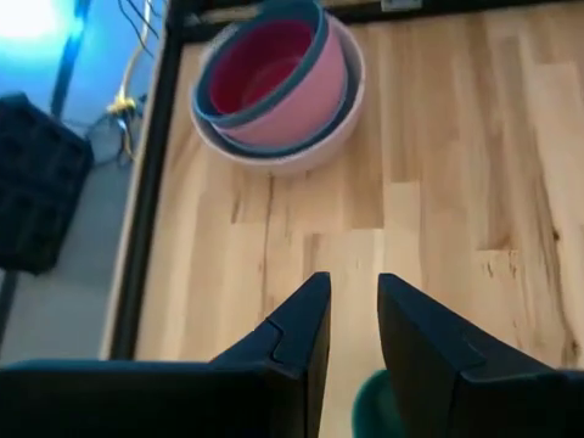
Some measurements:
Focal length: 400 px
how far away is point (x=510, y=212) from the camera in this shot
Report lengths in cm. 38.9
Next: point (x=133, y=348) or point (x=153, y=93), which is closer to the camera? point (x=133, y=348)
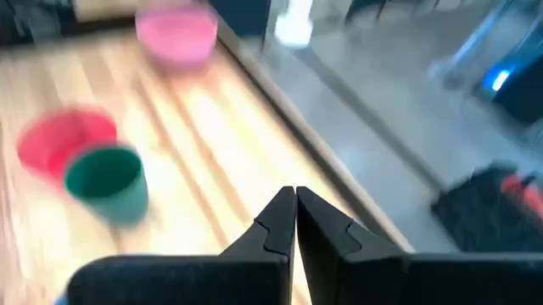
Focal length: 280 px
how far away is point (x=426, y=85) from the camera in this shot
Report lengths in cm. 196.7
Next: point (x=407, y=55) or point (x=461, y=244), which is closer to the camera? point (x=461, y=244)
